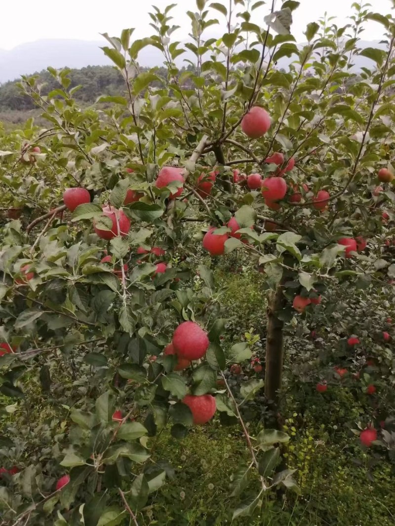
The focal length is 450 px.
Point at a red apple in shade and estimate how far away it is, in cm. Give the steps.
Location: (190, 341)
Endpoints: (181, 323), (198, 358)
Span in pixels = √((198 − 181)² + (358 − 323)²) = 39 px
Physical span ≈ 8.0 cm
Depth = focal length × physical span / span in pixels = 450 × 8.0 / 39 = 92.3 cm
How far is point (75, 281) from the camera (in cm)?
84.7
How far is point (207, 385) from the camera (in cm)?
88.3
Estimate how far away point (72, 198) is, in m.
1.118
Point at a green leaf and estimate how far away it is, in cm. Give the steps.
Location: (146, 210)
Endpoints: (127, 207), (163, 214)
Span in pixels = √((163 − 127)² + (214 − 207)²) = 37 px
Physical span ≈ 7.4 cm
Depth = focal length × physical span / span in pixels = 450 × 7.4 / 37 = 90.0 cm
